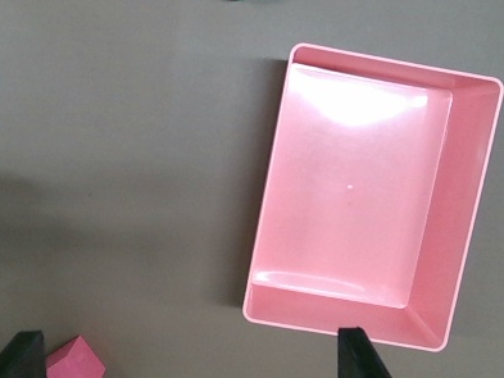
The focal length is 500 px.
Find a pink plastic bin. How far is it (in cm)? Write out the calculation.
Pixel: (382, 144)
Opposite edges: (266, 180), (473, 218)
Apparent size = sqrt((473 - 266)**2 + (218 - 180)**2) = 210 px
Physical size ~ 24.9 cm
Distance = focal length * physical size / apparent size = 500 * 24.9 / 210 = 59.3 cm
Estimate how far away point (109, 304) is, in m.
0.666
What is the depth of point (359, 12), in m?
0.629
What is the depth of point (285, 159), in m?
0.648
